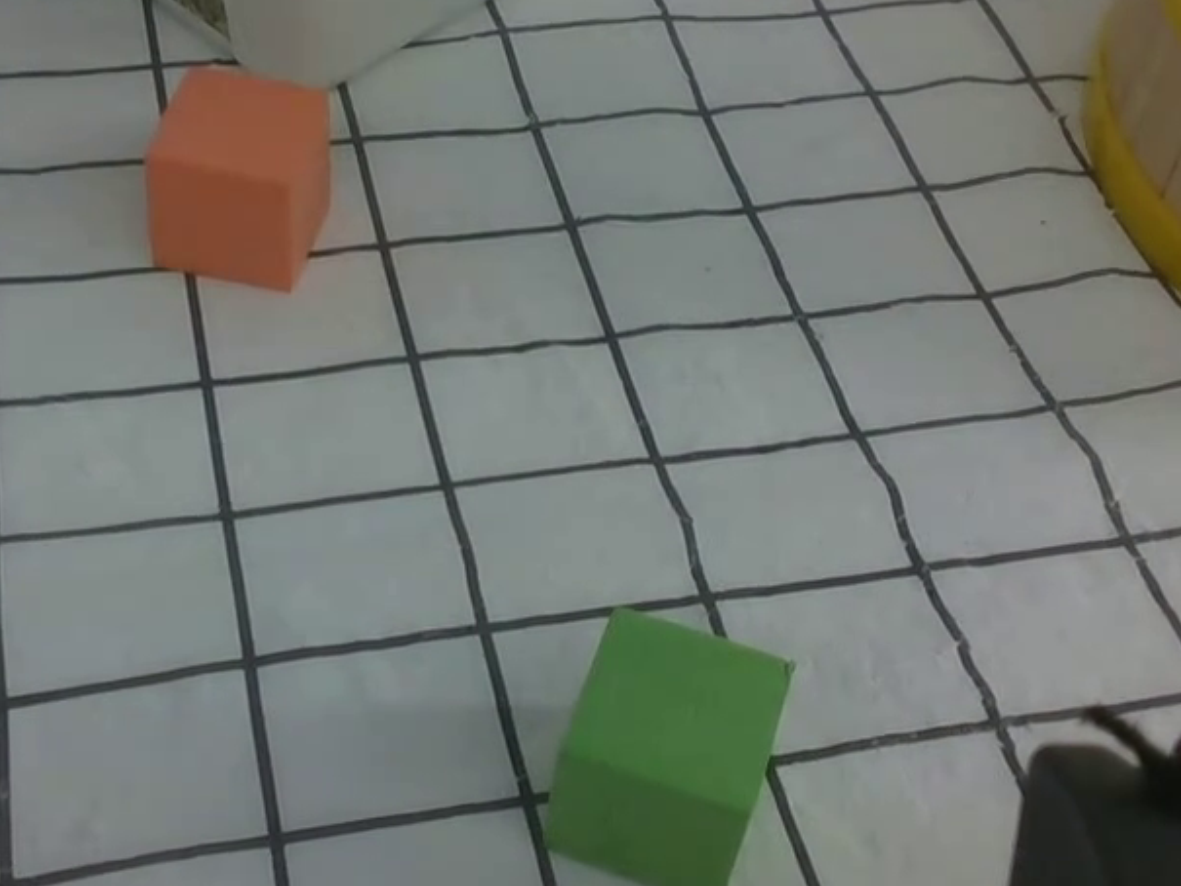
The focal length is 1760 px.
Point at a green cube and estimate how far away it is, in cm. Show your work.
Pixel: (664, 752)
Endpoints: (623, 877), (710, 632)
Size in pixels = √((710 − 623)² + (877 − 632)²) = 260 px
Actual size ≈ 4.8 cm
Depth = focal length × actual size ÷ size in pixels = 1760 × 4.8 ÷ 260 = 32.5 cm
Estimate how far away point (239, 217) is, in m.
0.414
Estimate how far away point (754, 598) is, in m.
0.377
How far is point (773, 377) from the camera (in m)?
0.422
